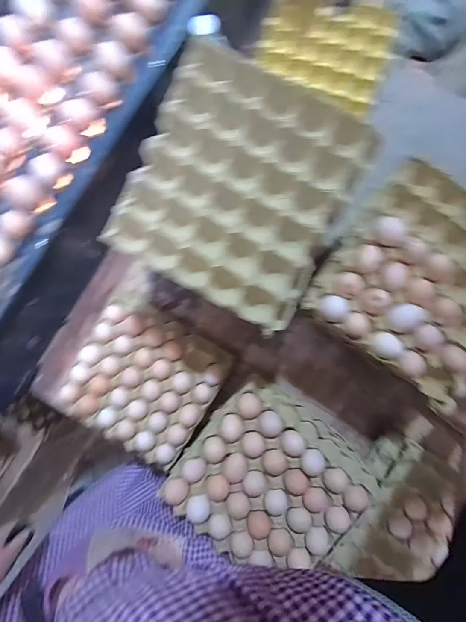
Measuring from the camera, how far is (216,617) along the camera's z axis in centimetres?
19.6

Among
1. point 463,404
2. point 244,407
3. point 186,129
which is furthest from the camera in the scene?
point 463,404

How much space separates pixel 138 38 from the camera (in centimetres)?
51.9

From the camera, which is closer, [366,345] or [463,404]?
[366,345]

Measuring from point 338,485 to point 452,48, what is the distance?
1.860 m

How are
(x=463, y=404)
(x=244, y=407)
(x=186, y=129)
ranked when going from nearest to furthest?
(x=186, y=129), (x=244, y=407), (x=463, y=404)

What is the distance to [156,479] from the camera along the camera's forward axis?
0.704m

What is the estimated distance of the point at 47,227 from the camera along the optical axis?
1.682 feet

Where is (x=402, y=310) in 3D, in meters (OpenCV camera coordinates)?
(0.269, -0.001, 0.485)

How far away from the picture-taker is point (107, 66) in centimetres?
49.8

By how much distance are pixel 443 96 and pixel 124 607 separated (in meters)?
1.358

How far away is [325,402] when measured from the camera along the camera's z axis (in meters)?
0.708

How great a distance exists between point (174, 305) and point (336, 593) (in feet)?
1.903

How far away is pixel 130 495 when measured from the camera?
68.6cm

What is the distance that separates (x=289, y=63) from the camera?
0.665m

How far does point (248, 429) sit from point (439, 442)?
1.601 feet

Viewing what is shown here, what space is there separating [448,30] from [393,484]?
5.513 ft

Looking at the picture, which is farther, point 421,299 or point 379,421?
point 379,421

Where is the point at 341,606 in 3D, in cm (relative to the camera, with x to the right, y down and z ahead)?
(8.3, 22.8, 22.9)

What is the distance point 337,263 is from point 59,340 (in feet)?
2.115

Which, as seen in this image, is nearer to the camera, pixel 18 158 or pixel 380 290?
pixel 380 290

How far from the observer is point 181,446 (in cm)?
63.6

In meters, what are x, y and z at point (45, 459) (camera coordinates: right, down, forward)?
(-0.594, 0.473, 0.959)
